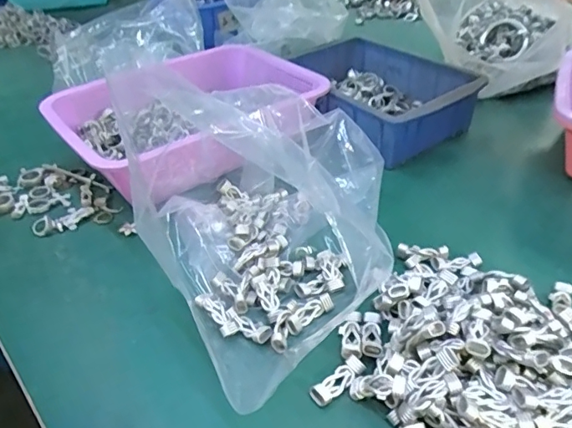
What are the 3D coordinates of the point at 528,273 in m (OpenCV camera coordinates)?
(0.220, 0.054, 0.441)

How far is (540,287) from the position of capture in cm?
42.2

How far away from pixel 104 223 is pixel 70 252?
0.052 m

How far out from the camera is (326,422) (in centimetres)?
33.4

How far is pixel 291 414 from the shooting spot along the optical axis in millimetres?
337

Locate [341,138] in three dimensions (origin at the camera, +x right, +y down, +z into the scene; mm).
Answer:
(53, -72, 459)

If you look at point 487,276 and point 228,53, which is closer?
point 487,276

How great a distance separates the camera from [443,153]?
60.3 cm

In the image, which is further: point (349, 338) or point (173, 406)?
point (349, 338)

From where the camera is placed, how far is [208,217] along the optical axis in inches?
19.42

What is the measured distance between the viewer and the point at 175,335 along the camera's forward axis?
394 millimetres

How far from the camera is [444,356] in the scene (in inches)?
12.67

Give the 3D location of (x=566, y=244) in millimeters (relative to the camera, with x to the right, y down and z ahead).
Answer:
(268, 29, 463)

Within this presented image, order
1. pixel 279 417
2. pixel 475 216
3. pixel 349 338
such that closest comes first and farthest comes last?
1. pixel 279 417
2. pixel 349 338
3. pixel 475 216

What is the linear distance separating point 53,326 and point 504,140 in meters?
0.551

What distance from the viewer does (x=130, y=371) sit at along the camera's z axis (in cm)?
36.7

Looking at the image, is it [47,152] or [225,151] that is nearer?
[225,151]

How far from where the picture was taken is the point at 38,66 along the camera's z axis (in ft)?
2.966

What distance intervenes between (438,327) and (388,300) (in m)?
0.061

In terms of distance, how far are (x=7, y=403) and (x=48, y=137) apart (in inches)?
29.34

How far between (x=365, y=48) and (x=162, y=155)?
1.359 feet

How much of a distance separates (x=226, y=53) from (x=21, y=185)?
320 millimetres

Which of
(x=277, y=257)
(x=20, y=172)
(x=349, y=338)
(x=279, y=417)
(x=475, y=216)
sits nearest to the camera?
(x=279, y=417)
